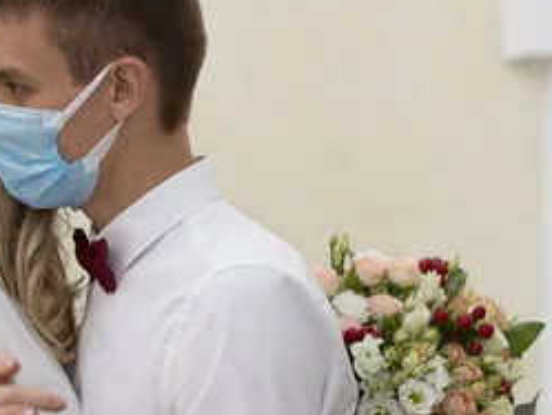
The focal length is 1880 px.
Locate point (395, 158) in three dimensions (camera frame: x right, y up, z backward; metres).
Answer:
(0.27, 0.11, -4.21)

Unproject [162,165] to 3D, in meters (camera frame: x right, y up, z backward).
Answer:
(-0.14, 0.05, -2.37)

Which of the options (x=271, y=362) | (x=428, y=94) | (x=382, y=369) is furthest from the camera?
(x=428, y=94)

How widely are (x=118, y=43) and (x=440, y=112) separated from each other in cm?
197

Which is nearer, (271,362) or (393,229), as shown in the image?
(271,362)

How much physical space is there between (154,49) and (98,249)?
26cm

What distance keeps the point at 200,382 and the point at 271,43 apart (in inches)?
87.7

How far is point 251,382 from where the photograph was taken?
6.82 ft

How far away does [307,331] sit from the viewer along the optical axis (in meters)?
2.17

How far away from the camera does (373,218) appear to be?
4.22 meters

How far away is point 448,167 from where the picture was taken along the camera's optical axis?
4188 millimetres

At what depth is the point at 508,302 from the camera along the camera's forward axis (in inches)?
164

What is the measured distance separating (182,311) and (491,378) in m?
0.76

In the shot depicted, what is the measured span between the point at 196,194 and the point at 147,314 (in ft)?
0.61

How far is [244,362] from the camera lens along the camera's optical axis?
2.09 m

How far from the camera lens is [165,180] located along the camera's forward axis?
2.36 meters

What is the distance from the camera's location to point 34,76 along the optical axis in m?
2.30

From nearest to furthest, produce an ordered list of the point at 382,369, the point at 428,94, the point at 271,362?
the point at 271,362, the point at 382,369, the point at 428,94

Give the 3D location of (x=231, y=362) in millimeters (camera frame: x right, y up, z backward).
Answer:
(-49, -173, -2089)

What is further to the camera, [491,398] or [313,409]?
[491,398]

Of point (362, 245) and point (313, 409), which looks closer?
point (313, 409)

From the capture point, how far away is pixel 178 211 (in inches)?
92.1

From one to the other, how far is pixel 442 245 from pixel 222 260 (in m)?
2.04
